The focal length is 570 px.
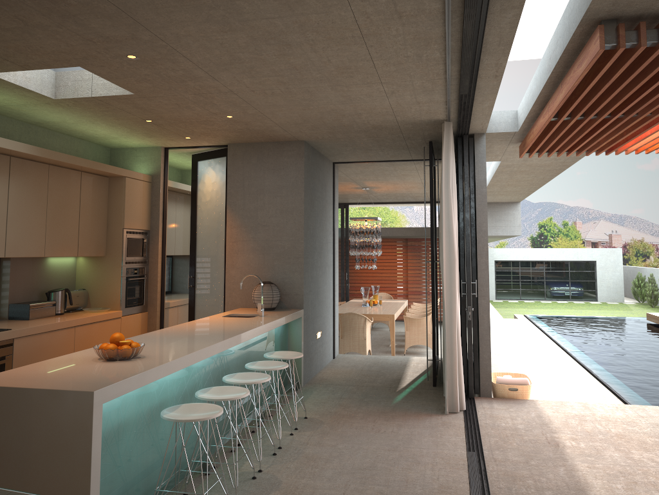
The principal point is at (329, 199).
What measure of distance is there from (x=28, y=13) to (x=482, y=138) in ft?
15.8

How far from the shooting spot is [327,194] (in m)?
8.27

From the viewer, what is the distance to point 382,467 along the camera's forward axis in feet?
13.8

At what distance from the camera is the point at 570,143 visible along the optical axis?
20.6ft

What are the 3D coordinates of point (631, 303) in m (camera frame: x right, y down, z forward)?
(15.11, 5.22, 28.51)

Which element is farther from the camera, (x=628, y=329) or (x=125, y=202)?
(x=628, y=329)

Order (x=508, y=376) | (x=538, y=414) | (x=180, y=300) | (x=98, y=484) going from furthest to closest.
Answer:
(x=508, y=376) → (x=180, y=300) → (x=538, y=414) → (x=98, y=484)

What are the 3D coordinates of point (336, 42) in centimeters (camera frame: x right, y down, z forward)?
(4, -103, 372)

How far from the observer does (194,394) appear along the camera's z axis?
14.0ft

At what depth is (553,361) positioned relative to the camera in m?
9.90

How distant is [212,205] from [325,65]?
12.8 ft

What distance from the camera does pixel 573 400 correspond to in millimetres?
7328

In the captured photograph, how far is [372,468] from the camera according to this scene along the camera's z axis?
418 centimetres

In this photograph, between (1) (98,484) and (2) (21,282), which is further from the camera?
(2) (21,282)

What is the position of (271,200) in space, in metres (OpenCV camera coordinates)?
(-0.72, 0.01, 7.03)

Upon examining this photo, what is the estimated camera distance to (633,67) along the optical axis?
3756 millimetres

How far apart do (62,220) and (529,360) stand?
7.95 m

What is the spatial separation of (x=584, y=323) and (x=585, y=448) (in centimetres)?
1157

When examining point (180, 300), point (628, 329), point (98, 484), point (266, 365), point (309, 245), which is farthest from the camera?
point (628, 329)

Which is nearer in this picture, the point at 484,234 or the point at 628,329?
the point at 484,234

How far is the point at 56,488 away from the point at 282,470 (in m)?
1.77

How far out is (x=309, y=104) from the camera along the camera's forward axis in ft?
17.3

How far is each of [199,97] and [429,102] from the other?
2083mm
